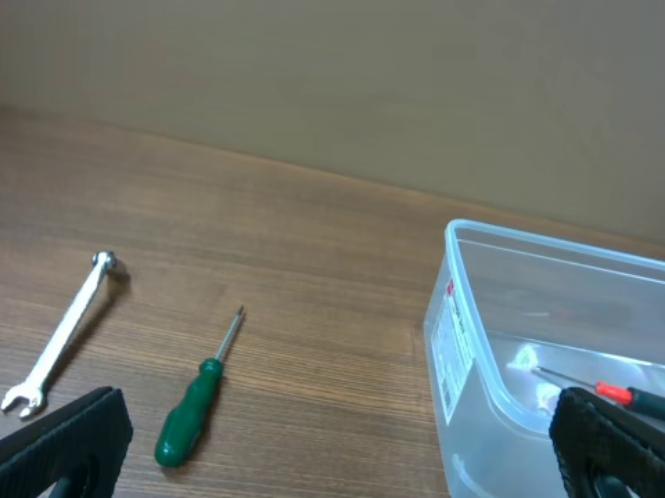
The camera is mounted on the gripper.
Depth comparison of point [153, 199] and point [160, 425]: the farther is point [153, 199].
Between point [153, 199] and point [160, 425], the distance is 27.0 cm.
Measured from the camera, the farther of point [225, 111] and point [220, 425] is point [225, 111].
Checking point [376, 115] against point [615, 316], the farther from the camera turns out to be point [376, 115].
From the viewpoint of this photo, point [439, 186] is 61.5 cm away.
